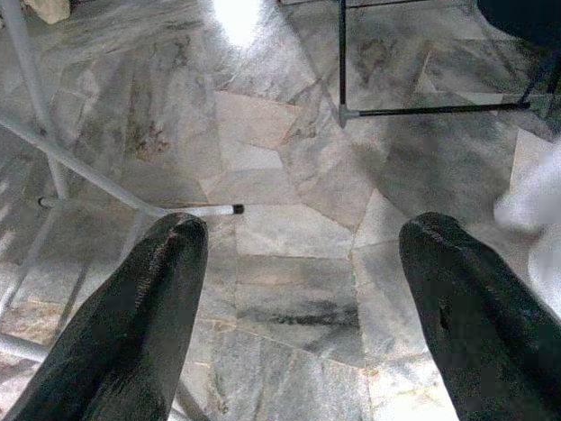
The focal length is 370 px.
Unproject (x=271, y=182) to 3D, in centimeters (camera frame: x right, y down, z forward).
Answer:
(-2.2, -6.9, 91.6)

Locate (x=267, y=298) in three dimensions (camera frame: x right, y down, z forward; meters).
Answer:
(-0.025, 0.180, 0.746)

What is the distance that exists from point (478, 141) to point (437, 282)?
3.211 feet

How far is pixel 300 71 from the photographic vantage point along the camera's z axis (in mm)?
1159

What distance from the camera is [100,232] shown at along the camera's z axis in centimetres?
88.5

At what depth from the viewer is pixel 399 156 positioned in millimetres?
921

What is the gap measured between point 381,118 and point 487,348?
1008mm

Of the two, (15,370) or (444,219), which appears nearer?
(444,219)

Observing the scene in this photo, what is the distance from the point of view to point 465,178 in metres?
0.861

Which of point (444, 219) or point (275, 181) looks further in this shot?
point (275, 181)

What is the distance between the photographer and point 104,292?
65 millimetres

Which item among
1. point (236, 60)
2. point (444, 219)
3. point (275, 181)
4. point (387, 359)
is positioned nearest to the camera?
point (444, 219)

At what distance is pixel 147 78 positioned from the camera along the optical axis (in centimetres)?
122.4

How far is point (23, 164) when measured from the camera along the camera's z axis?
1.083 m

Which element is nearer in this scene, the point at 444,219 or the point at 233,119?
the point at 444,219

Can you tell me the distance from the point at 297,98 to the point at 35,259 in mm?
802

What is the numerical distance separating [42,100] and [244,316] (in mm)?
518

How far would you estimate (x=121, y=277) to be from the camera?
6.9cm

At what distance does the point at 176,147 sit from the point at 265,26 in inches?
24.95

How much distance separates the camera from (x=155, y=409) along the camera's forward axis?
0.218 ft

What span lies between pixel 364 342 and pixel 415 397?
0.120 meters

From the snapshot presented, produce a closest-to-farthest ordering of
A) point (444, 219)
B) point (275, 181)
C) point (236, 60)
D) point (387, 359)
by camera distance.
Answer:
point (444, 219) → point (387, 359) → point (275, 181) → point (236, 60)

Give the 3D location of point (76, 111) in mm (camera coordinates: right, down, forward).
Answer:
(-649, -316, 1163)
